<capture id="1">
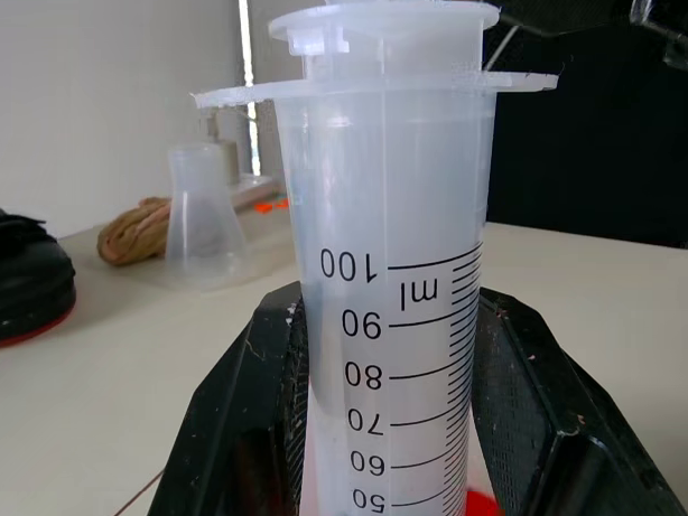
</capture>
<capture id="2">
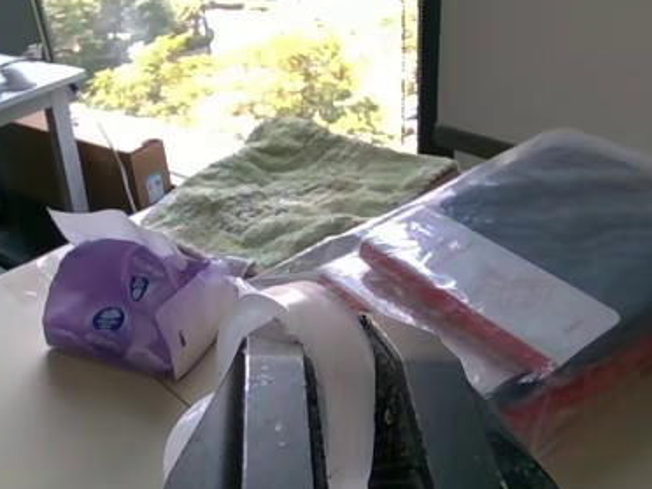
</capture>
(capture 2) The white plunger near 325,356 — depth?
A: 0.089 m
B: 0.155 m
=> A: 0.089 m
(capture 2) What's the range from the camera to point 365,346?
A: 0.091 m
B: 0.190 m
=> A: 0.091 m
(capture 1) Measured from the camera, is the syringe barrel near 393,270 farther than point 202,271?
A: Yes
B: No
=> B: No
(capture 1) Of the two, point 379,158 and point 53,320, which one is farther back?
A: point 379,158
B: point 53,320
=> B: point 53,320
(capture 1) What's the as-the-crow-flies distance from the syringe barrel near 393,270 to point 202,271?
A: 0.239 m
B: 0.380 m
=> B: 0.380 m
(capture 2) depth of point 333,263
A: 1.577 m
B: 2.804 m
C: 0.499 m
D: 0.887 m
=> C: 0.499 m
